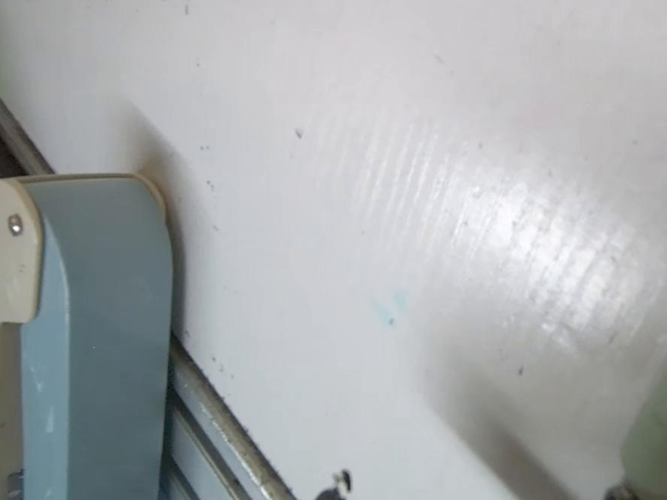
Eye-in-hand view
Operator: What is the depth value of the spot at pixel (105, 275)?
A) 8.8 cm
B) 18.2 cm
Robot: B
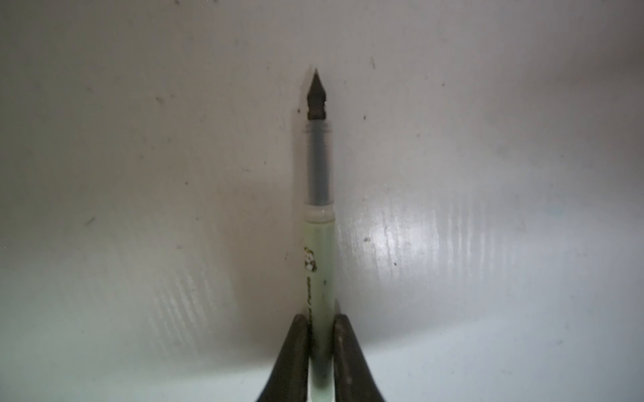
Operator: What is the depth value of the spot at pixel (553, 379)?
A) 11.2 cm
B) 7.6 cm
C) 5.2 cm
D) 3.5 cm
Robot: A
